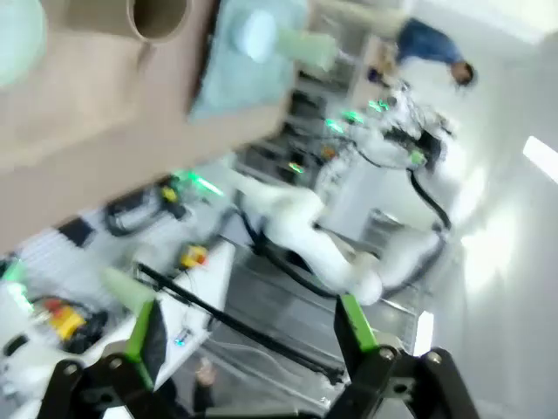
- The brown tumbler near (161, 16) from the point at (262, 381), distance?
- Looks like 3.12 meters.
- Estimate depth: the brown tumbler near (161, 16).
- Depth: 0.29 meters.
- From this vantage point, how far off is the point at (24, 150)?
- Looks like 0.33 meters.
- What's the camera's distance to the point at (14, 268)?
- Estimated at 0.48 meters.
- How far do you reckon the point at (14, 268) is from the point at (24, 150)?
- Close to 0.32 meters.
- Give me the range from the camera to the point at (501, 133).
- 3.07 meters or so.
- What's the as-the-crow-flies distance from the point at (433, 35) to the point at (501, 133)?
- The distance is about 2.12 meters.
